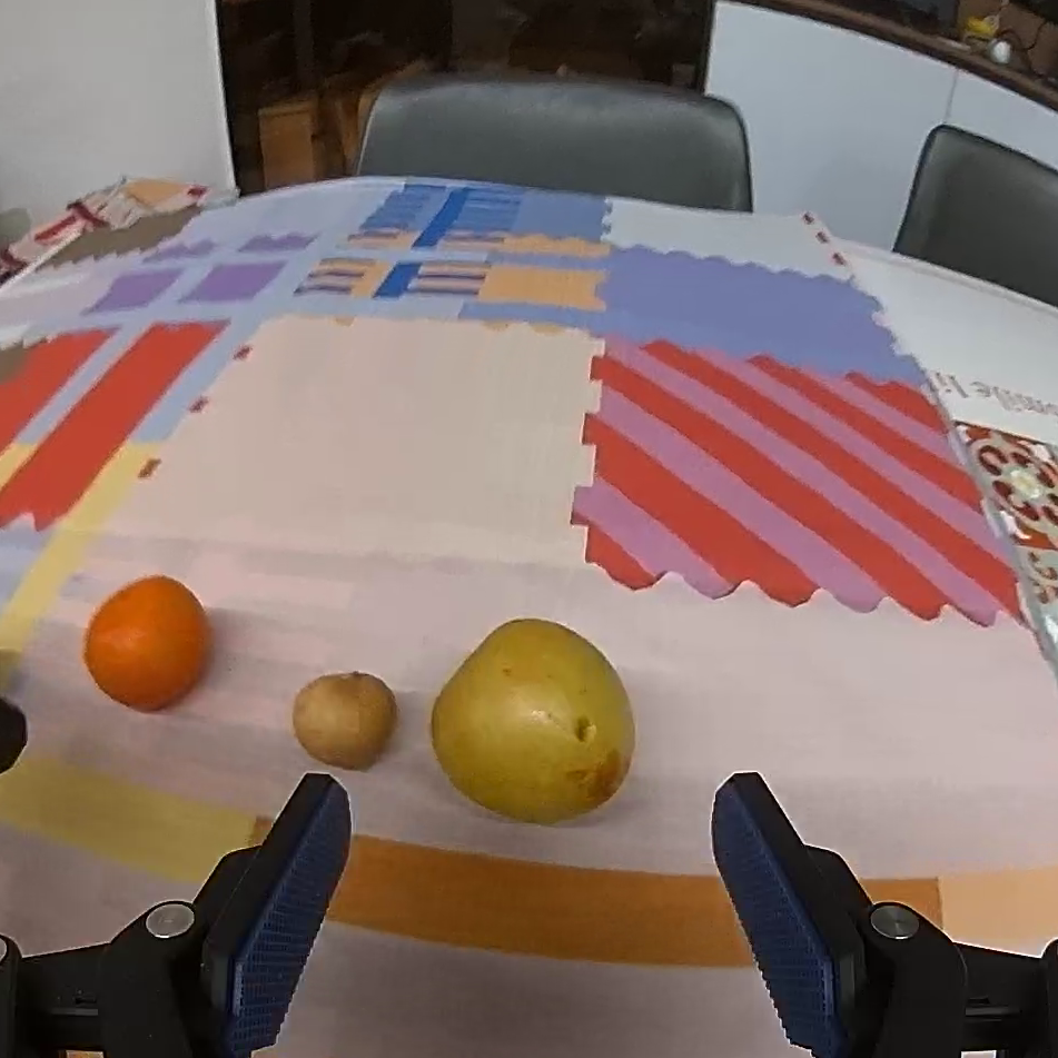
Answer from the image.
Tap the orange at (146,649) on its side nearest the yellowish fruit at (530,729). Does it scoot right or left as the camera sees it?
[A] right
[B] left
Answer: [B]
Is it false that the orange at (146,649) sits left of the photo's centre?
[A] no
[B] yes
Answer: [A]
